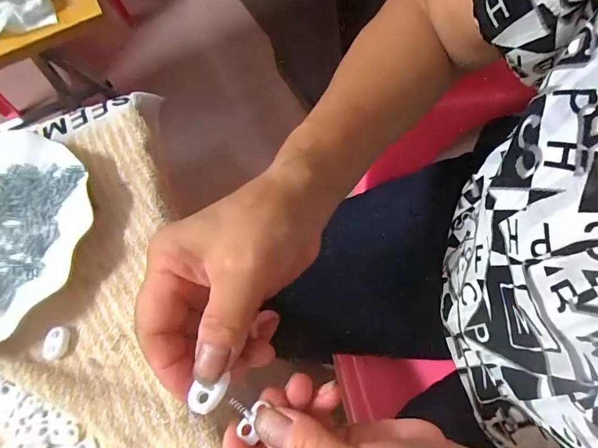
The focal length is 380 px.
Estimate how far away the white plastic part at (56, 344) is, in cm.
27.1
